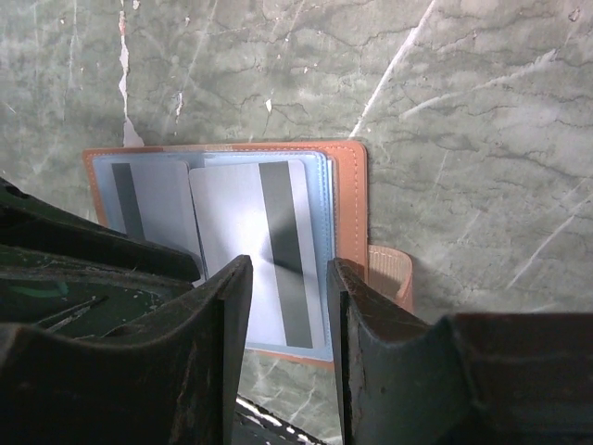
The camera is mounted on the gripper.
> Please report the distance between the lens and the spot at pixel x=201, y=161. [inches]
6.6 inches
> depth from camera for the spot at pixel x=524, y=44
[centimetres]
10.7 centimetres
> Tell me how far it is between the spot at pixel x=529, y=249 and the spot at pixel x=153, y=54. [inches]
6.9 inches
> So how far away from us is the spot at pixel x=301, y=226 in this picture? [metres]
0.153 metres
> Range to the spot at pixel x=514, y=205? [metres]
0.120 metres
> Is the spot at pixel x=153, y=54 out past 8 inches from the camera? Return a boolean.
false
